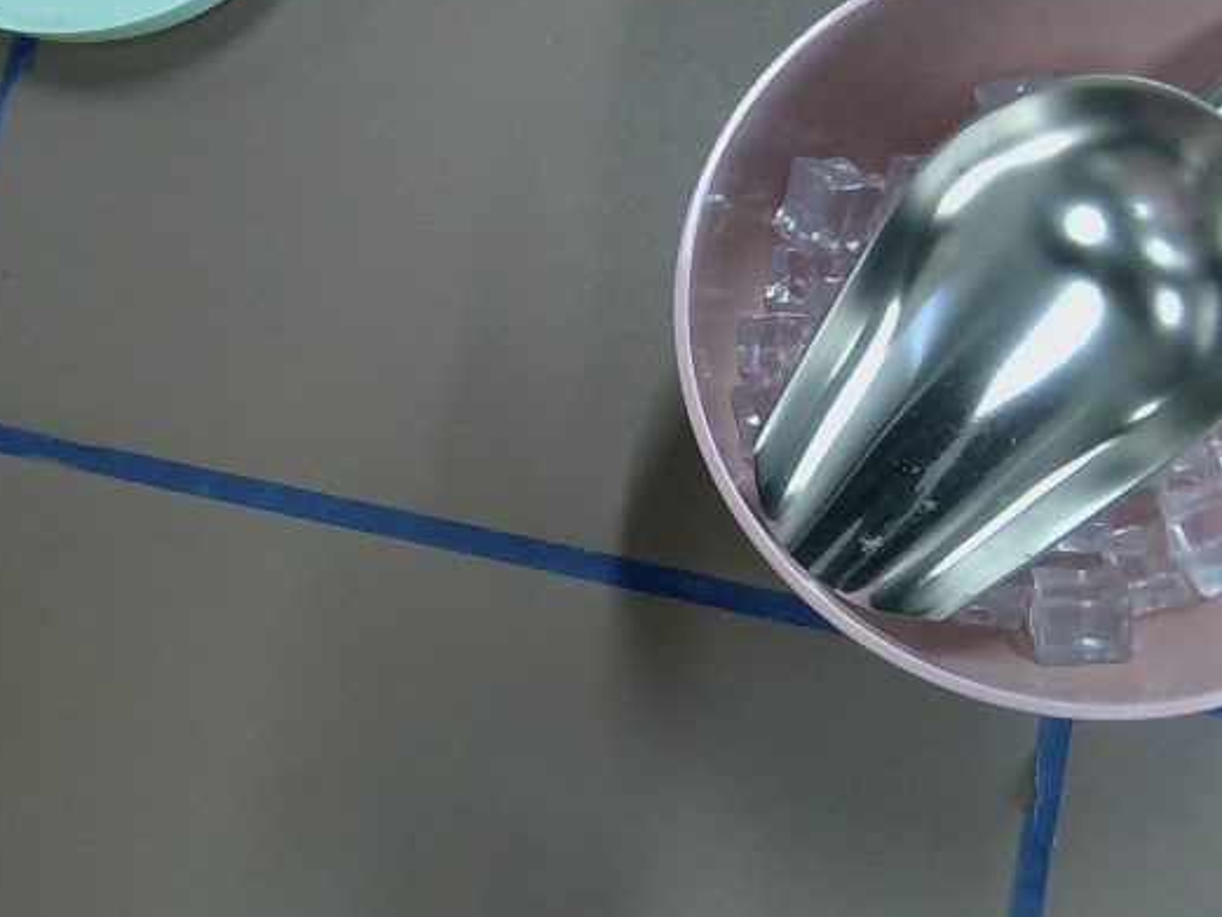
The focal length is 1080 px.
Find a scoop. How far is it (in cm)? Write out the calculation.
Pixel: (1070, 294)
Edges: (972, 124), (1195, 440)
Span in pixels = sqrt((1195 - 972)**2 + (440 - 124)**2) = 387 px
True span ~ 9.7 cm
Distance = focal length * true span / span in pixels = 1080 * 9.7 / 387 = 27.1 cm
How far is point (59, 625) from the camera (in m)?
0.365
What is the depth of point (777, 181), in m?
0.314
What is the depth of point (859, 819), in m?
0.346
